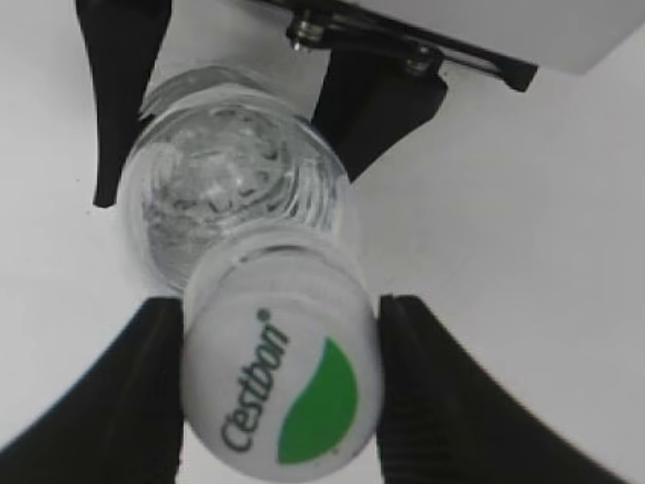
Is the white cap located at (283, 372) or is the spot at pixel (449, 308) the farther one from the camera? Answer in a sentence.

The spot at pixel (449, 308) is the farther one.

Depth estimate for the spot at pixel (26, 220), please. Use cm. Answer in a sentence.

That's 27.8 cm.

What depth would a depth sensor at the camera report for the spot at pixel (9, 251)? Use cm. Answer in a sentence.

It's roughly 28.0 cm from the lens.

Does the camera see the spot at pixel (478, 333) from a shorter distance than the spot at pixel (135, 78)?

no

